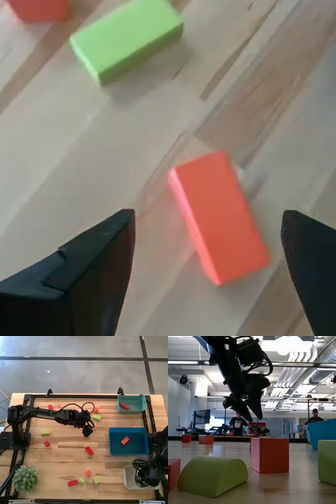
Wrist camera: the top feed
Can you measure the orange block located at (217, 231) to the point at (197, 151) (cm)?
~5.4 cm
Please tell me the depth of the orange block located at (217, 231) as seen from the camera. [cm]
~15.3 cm
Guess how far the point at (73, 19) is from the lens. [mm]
~202 mm
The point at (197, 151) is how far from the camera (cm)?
~18.9 cm
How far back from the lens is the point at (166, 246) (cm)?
~18.0 cm
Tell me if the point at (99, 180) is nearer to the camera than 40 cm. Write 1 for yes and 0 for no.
1
